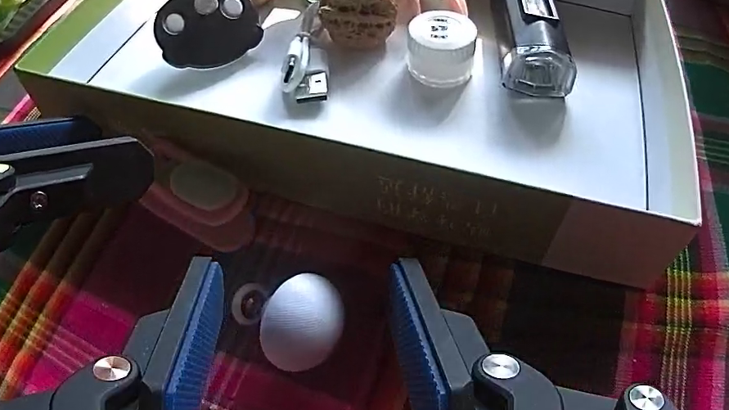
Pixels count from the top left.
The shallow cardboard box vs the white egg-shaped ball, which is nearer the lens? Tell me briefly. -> That would be the white egg-shaped ball.
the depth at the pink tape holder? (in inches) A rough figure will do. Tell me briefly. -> About 6 in.
